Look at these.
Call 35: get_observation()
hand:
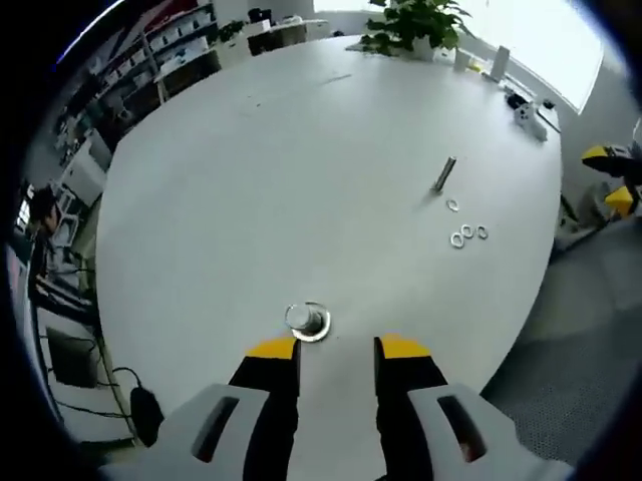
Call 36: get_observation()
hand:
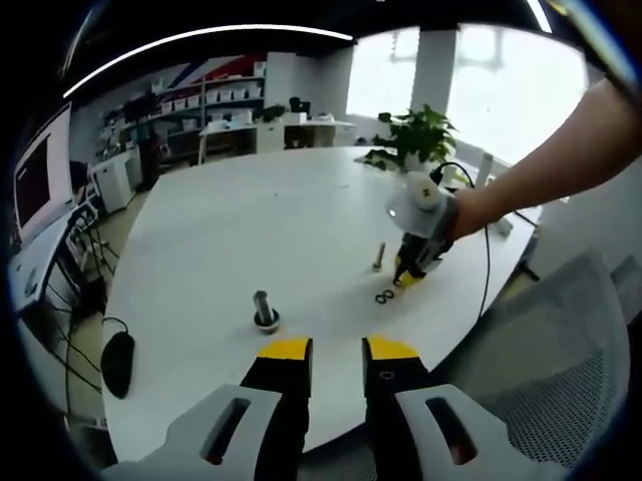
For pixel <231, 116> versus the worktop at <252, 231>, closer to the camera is the worktop at <252, 231>.
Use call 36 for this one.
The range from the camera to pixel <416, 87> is 2.307 m.
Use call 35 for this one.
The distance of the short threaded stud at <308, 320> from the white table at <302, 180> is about 0.181 m.
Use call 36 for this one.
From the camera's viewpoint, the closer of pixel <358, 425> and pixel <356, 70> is pixel <358, 425>.
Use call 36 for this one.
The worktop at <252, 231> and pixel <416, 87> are 3.245 m apart.
